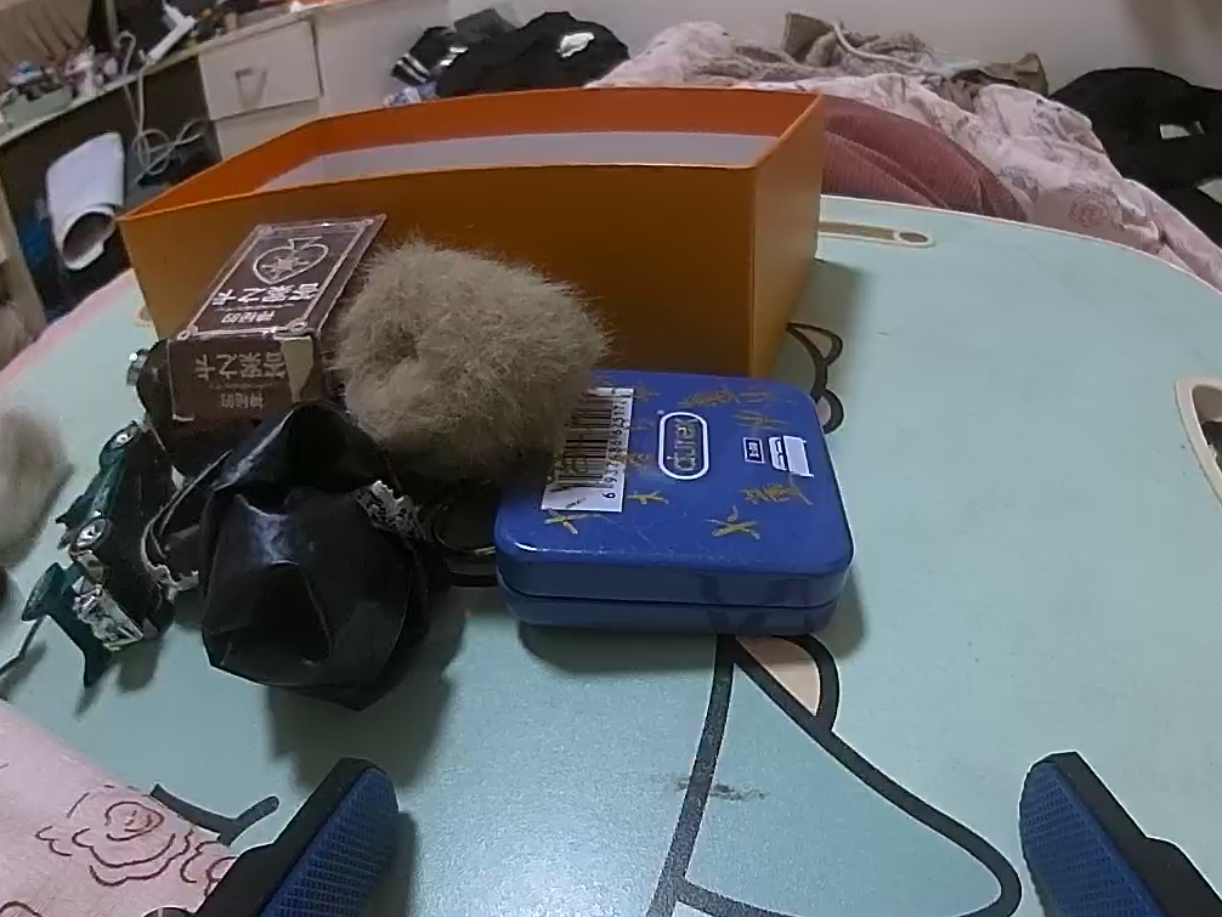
1. If the arm is centered on the teal toy car and needs to be centered on the tan fluffy scrunchie, does it move right or left in the camera view?
right
2. To slide the tan fluffy scrunchie until it touches the teal toy car, which way, left or right, must the tan fluffy scrunchie be pushed as seen in the image?
left
3. Viewed upside down, would the tan fluffy scrunchie look higher in the photo than the teal toy car?
no
4. Does dragging the brown card box at (x=270, y=321) leftward take it away from the middle of the image?
yes
